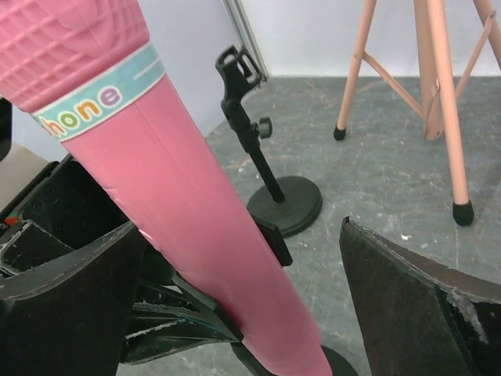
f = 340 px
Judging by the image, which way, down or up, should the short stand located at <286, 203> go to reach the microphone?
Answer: Up.
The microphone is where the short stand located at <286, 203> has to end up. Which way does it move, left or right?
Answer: Left.
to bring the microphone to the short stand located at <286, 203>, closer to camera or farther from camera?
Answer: Farther.
